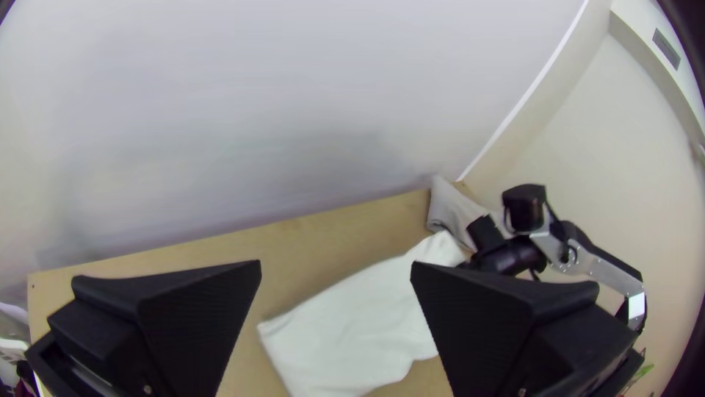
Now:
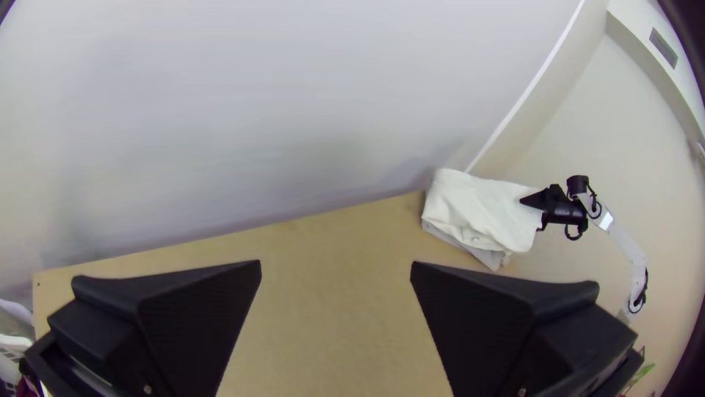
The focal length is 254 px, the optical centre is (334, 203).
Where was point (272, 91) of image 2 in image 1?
[274, 86]
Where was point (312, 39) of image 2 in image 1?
[315, 32]
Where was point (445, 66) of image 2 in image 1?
[451, 62]
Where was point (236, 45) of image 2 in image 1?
[236, 38]
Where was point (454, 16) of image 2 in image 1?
[461, 11]
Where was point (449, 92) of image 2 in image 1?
[455, 88]
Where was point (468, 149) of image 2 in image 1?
[472, 147]
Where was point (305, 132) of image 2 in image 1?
[307, 128]
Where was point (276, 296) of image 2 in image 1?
[277, 297]
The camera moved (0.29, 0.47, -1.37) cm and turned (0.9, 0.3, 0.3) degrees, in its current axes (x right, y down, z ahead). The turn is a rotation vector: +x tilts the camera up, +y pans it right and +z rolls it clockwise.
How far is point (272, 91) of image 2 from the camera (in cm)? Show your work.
Match in image 1: (274, 86)
Lens distortion: too large to triangulate
Estimated depth: about 34.5 cm
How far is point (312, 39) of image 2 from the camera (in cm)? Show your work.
Match in image 1: (315, 32)
Lens distortion: too large to triangulate
Estimated depth: about 29.8 cm
